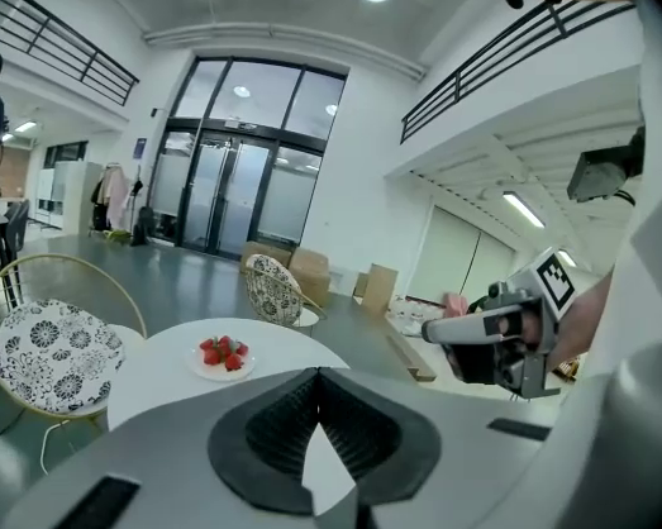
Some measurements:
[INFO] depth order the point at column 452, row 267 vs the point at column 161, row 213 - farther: the point at column 452, row 267
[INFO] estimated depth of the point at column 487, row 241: 4.19 m
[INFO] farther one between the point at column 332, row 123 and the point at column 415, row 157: the point at column 332, row 123
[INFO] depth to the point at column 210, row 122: 2.74 m
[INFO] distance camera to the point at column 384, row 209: 3.42 m
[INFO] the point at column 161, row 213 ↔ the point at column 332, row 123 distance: 3.61 m
